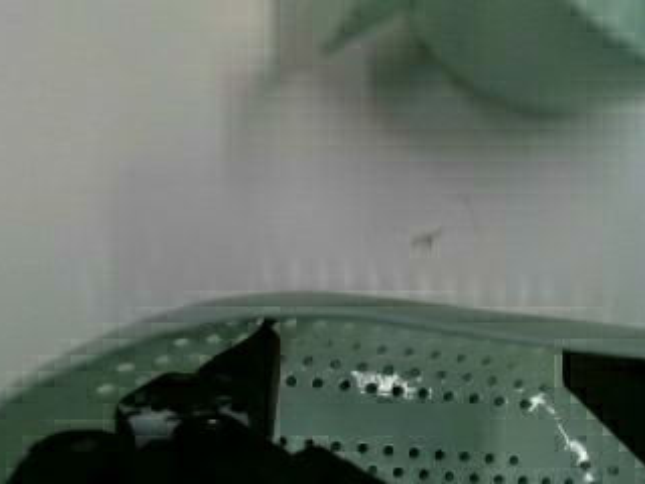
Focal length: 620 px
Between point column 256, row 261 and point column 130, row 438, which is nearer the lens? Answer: Point column 130, row 438
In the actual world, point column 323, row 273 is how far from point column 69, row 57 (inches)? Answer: ~4.6 inches
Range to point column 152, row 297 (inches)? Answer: ~8.3 inches
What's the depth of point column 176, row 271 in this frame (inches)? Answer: ~8.3 inches
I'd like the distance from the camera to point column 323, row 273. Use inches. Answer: ~8.5 inches
